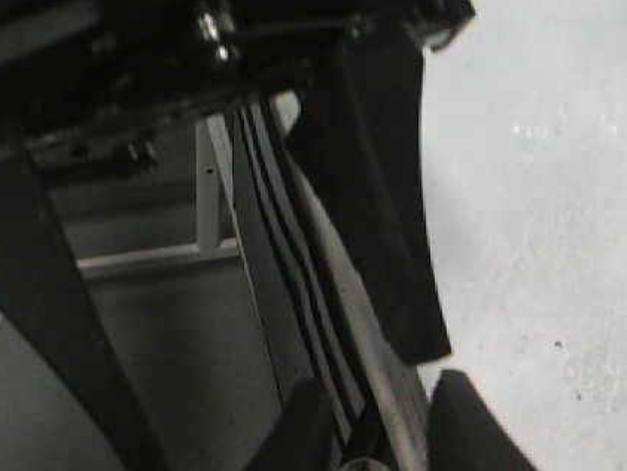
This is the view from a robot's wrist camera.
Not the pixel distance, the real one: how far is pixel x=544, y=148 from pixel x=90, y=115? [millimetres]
183
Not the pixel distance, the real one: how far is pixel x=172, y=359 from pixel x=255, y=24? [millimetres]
1127
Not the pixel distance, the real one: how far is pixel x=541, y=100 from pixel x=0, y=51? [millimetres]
214
